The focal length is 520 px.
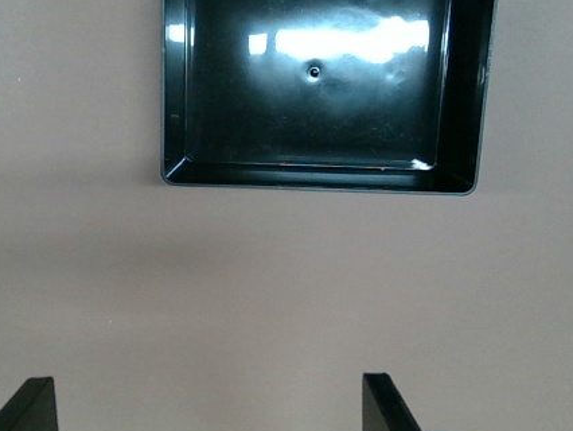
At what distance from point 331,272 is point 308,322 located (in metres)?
0.073

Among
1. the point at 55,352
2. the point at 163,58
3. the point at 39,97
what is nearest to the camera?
the point at 163,58

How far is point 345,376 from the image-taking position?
2.294ft

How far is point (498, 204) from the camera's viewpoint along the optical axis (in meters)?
0.650

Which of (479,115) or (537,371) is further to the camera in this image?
(537,371)

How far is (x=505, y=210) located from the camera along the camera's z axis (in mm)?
653

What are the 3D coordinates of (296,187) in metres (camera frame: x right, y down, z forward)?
(0.010, -0.029, 0.546)

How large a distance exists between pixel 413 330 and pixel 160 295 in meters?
0.327

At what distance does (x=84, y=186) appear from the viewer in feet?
2.054

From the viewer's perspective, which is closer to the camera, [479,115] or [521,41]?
[479,115]

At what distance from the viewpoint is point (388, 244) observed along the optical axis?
0.658 metres

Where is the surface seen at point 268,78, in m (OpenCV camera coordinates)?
(-0.022, -0.160, 0.606)

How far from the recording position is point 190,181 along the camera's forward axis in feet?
1.811

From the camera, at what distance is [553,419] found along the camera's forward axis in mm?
723

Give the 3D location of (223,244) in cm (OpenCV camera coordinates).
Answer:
(-7.9, 3.6, 65.1)

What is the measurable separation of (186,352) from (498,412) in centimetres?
42.0

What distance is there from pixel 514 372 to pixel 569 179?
256 millimetres

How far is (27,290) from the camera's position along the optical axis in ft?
2.153

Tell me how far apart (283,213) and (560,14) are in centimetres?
38.7

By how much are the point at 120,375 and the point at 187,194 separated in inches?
10.48

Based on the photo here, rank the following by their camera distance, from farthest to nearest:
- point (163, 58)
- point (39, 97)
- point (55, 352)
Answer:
point (55, 352)
point (39, 97)
point (163, 58)

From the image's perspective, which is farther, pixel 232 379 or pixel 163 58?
pixel 232 379

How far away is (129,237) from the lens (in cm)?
64.4
